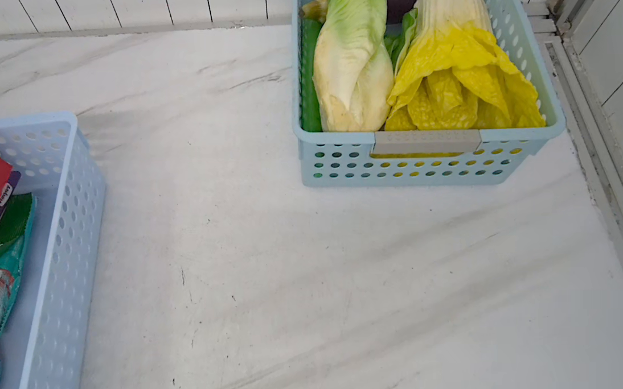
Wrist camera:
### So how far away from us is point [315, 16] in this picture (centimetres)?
44.2 centimetres

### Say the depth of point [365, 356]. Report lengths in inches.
12.2 inches

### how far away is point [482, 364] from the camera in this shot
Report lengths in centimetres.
31.3 centimetres

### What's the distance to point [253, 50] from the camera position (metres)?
0.492 metres

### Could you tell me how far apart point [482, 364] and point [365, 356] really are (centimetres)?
9.1 centimetres

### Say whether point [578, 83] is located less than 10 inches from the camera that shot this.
Nope

